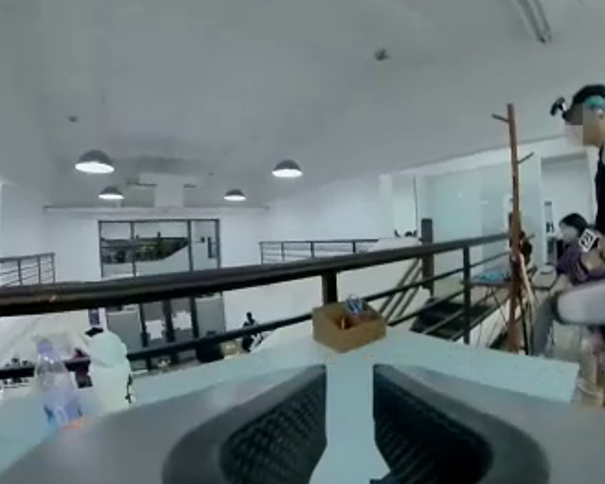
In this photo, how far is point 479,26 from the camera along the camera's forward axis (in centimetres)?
235.3

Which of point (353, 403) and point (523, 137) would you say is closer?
point (353, 403)

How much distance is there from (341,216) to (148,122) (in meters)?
4.071

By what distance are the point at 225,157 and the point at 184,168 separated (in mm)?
956

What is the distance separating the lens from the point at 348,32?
2.858m

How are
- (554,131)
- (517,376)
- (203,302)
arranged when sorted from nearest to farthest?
(517,376) → (554,131) → (203,302)

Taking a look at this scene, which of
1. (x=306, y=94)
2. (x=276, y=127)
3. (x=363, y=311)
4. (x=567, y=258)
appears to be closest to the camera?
(x=363, y=311)

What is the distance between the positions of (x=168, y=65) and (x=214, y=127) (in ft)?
6.276

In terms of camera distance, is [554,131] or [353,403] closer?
[353,403]

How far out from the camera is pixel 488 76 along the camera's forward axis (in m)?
2.729

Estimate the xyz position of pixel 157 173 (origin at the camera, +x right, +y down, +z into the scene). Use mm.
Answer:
(-3223, -1451, 5867)

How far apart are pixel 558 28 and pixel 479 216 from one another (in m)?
3.273

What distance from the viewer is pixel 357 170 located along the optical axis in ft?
15.589

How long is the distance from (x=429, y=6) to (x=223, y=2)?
222.9 cm

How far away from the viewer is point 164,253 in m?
6.365

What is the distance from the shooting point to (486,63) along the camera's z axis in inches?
106.37

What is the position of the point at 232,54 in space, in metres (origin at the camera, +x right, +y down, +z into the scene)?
(-0.999, -2.437, 3.255)

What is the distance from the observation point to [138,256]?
19.955 ft

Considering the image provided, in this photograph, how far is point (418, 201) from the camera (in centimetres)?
525.6

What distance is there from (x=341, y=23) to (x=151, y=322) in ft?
26.829

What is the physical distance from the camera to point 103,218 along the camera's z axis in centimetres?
561.7

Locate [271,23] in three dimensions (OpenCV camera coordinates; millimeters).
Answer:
(-455, -2511, 2734)

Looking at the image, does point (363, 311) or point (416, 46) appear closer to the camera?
point (363, 311)
